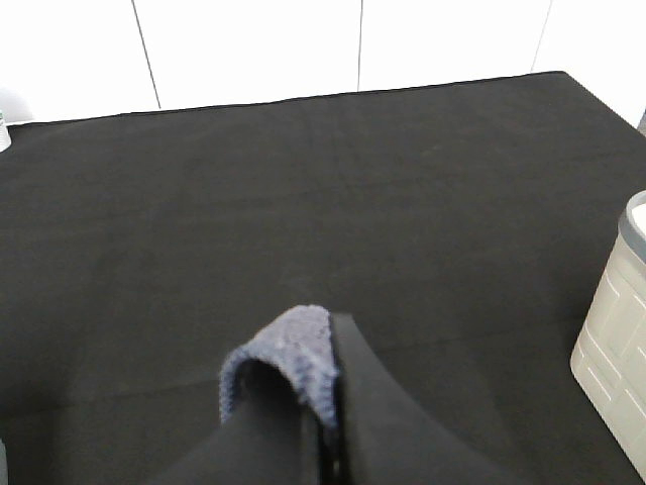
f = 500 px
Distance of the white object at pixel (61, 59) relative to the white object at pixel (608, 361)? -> Roughly 0.949 m.
